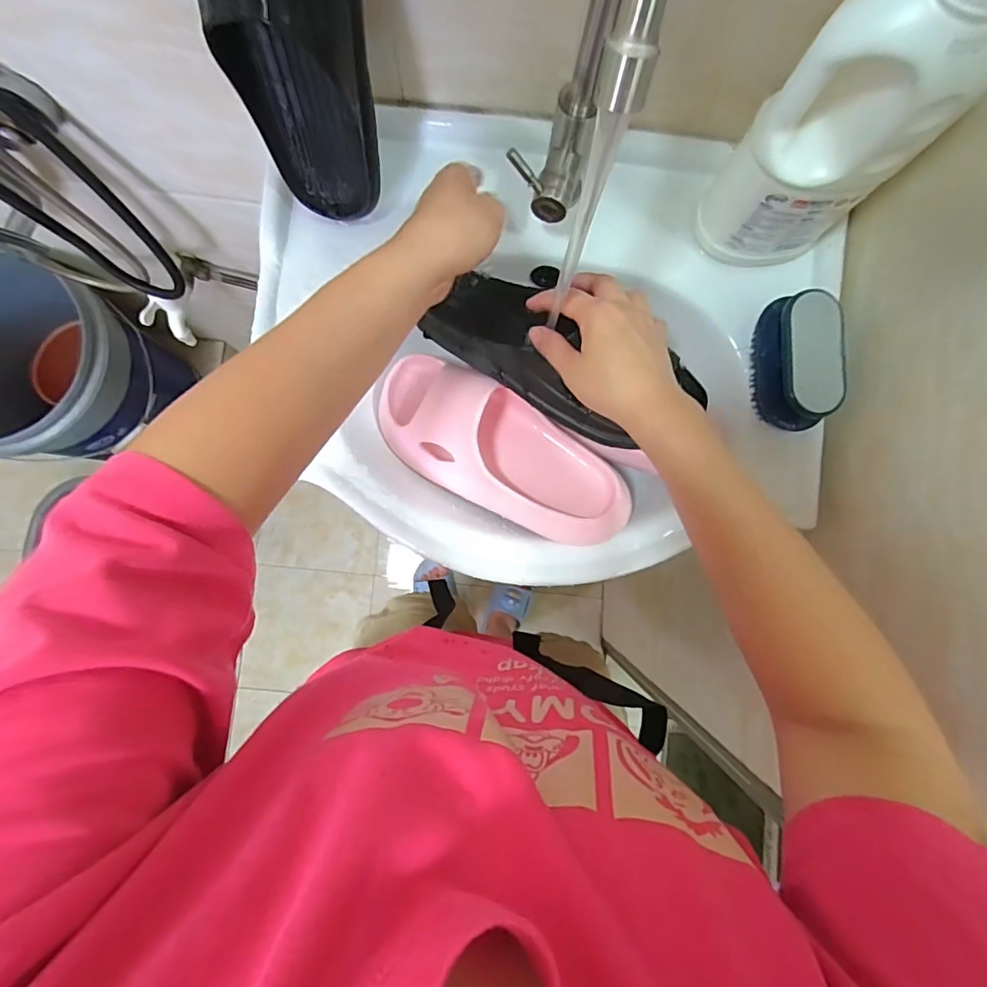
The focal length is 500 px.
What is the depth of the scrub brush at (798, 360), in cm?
42.0
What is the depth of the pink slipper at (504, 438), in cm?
44.2
